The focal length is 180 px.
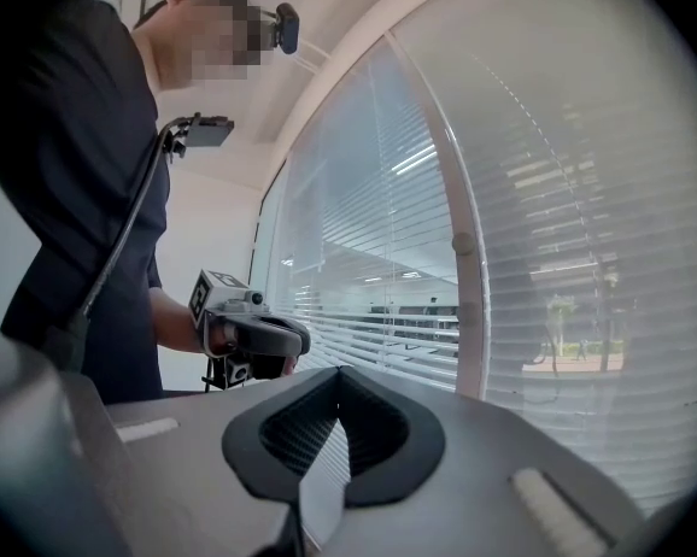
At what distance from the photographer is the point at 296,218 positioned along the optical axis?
0.857 meters

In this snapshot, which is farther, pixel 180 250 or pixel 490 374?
pixel 180 250

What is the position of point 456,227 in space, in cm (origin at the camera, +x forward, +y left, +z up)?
(25.4, -16.6, 7.8)

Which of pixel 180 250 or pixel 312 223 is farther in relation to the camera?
pixel 180 250

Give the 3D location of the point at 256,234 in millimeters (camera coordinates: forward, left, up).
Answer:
(1736, 953, 458)

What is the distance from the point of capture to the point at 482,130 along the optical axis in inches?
8.64

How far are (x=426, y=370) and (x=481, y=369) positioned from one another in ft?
0.328

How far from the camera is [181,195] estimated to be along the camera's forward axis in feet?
4.383

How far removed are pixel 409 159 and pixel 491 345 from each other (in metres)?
0.389

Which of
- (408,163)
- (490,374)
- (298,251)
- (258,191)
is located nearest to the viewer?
(490,374)

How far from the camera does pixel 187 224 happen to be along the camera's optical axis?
136.8cm

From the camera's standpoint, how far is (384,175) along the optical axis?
0.420m

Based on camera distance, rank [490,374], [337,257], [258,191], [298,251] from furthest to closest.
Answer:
[258,191]
[298,251]
[337,257]
[490,374]

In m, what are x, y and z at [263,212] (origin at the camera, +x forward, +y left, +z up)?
(1.639, 0.835, 0.651)

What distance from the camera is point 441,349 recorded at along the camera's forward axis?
26.3 centimetres

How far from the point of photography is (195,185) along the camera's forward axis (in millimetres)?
1423

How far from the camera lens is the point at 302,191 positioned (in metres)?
0.853

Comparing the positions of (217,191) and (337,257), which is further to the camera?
(217,191)

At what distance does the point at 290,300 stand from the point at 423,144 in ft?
2.422

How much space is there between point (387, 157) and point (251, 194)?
1.874 m

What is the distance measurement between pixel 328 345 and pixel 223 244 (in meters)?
1.643

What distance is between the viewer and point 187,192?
1.371 metres

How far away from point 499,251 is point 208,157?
100.89 inches
